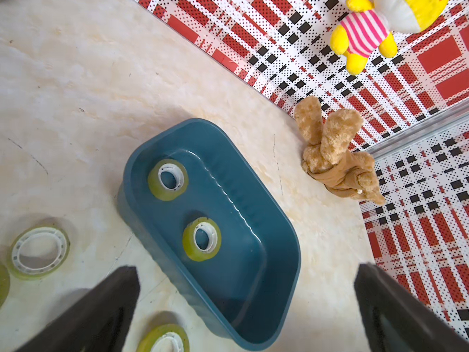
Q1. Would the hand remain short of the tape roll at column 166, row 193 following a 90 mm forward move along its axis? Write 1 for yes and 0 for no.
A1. 1

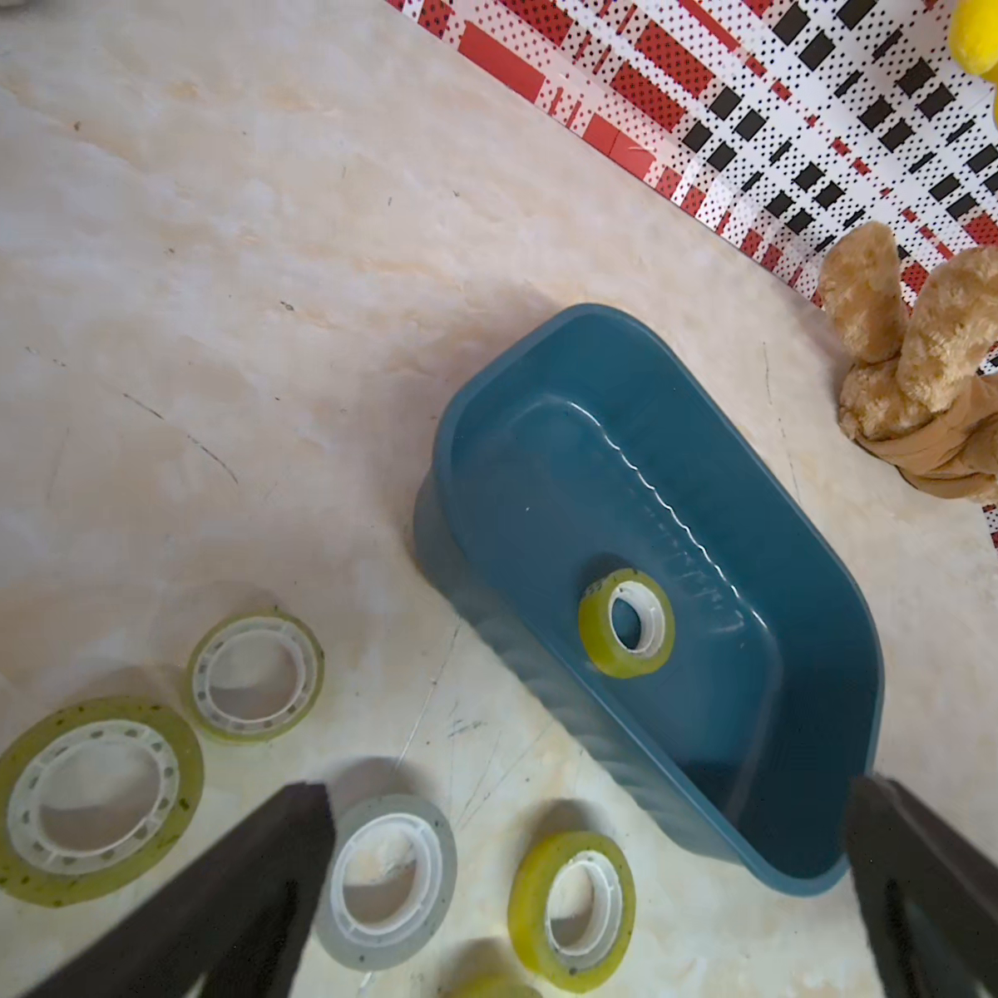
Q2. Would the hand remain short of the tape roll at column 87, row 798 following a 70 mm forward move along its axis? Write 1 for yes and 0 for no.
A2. 0

